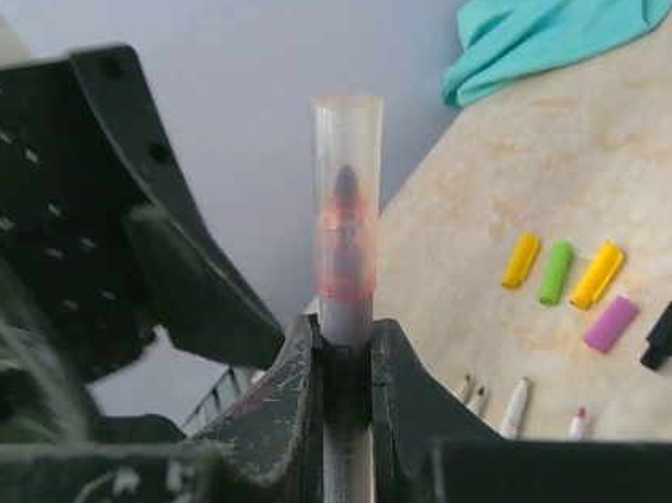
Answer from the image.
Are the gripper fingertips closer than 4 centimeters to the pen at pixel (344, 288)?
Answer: Yes.
